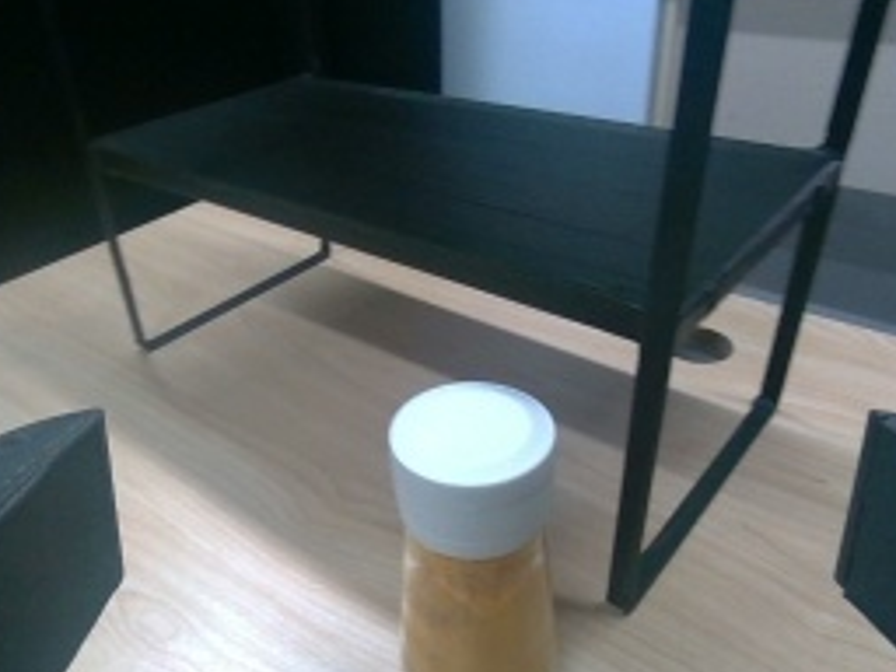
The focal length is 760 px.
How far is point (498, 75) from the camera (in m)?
1.842
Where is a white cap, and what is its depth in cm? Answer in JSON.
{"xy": [474, 432], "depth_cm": 28.4}
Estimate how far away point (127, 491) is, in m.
0.492
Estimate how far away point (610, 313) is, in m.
0.310
